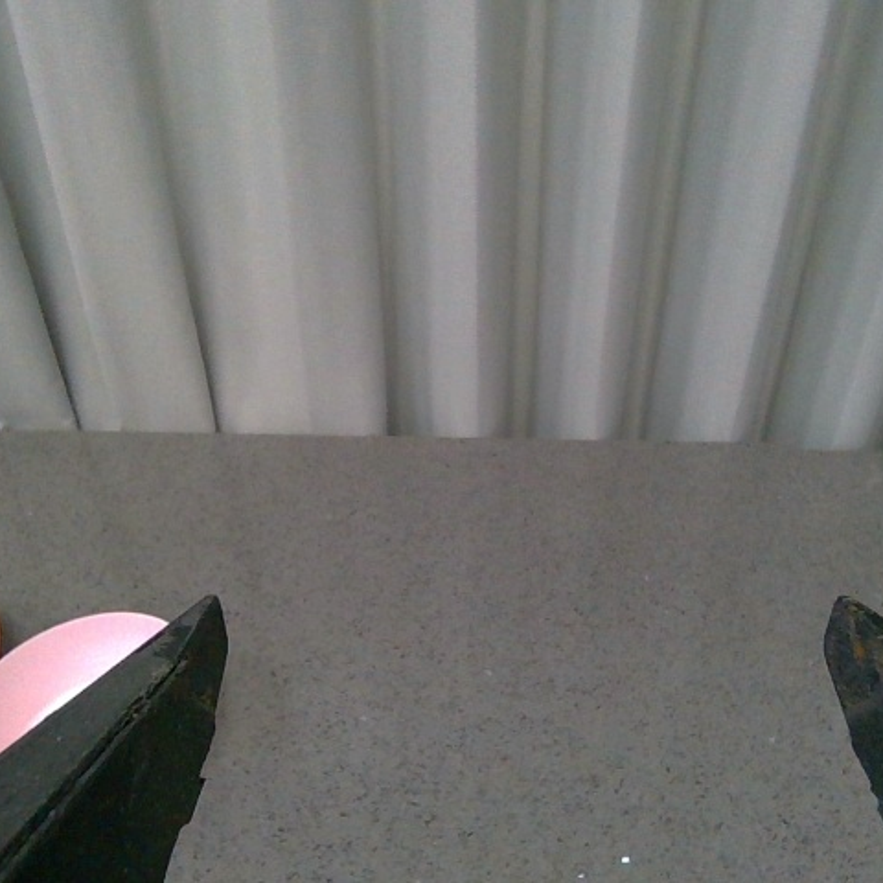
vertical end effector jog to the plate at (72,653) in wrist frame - down: 260 millimetres
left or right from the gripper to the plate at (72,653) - left
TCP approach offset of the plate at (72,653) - 246 millimetres
